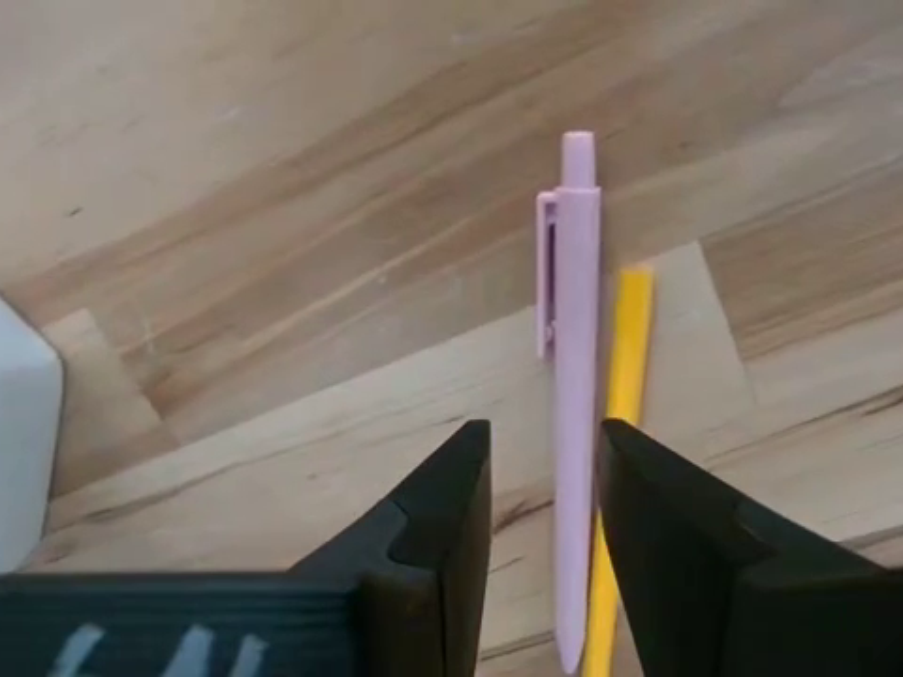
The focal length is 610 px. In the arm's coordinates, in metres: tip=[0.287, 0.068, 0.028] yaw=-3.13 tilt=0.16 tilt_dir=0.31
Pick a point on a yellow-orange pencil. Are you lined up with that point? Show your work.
Yellow-orange pencil: at (629, 354)
Spot straight below the gripper: (560, 357)
Gap right in the image ≈ 0.016 m
Gap up in the image ≈ 0.002 m
Image right, in the arm's axes = (cos(yaw), sin(yaw)) = (cos(-3.13), sin(-3.13)) = (-1.000, -0.012)
Image up, in the arm's axes = (-sin(yaw), cos(yaw)) = (0.012, -1.000)
Move = gap right * image right + gap up * image up = 0.016 * (-1.000, -0.012) + 0.002 * (0.012, -1.000) = (-0.016, -0.002) m
Goal = tip + move = (0.287, 0.068) + (-0.016, -0.002) = (0.271, 0.066) m
Distance to move = sqrt((-0.016)^2 + (-0.002)^2) = 0.016 m
Lined up (within 0.02 m)? 0.016 < 0.02, so yes
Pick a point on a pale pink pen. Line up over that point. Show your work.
Pale pink pen: at (574, 378)
Spot straight below the gripper: (560, 357)
Gap right in the image ≈ 0.004 m
Gap up in the image ≈ -0.005 m
Image right, in the arm's axes = (cos(yaw), sin(yaw)) = (cos(-3.13), sin(-3.13)) = (-1.000, -0.012)
Image up, in the arm's axes = (-sin(yaw), cos(yaw)) = (0.012, -1.000)
Move = gap right * image right + gap up * image up = 0.004 * (-1.000, -0.012) + (-0.005) * (0.012, -1.000) = (-0.004, 0.005) m
Goal = tip + move = (0.287, 0.068) + (-0.004, 0.005) = (0.283, 0.073) m
Distance to move = sqrt((-0.004)^2 + 0.005^2) = 0.006 m
Lined up before the move (within 0.02 m)? 0.006 < 0.02, so yes
